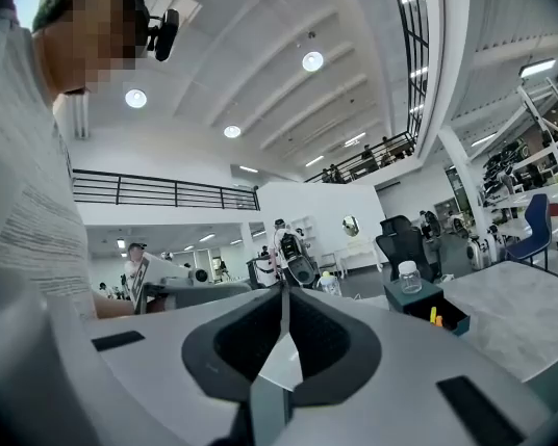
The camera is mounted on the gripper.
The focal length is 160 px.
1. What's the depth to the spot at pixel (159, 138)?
3.70 metres.
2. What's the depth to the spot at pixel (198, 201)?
4.31 metres.
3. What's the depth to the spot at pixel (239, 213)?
5.16 metres.
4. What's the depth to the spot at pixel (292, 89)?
4.40 metres.
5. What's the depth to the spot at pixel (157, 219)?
3.32 metres.
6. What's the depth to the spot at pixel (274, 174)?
7.18 metres.
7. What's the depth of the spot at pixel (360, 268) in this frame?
3.78 metres.
